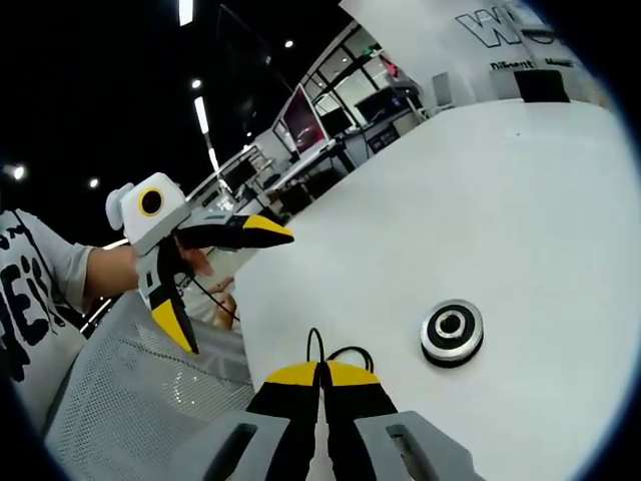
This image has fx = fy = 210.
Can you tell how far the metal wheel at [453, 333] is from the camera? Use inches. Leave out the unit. 4
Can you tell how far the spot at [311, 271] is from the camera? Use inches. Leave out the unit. 12
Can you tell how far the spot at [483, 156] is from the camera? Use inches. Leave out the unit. 10
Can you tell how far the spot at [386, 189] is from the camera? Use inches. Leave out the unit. 14
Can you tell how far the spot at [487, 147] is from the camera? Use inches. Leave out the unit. 10
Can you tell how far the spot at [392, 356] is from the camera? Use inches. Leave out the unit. 5
